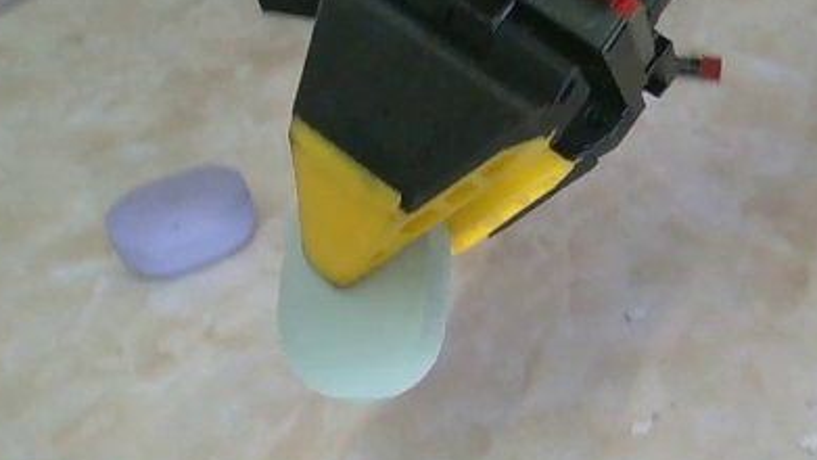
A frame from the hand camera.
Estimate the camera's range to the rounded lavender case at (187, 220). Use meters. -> 0.337 meters or so.
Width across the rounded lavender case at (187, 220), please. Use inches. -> It's about 2.2 inches across.
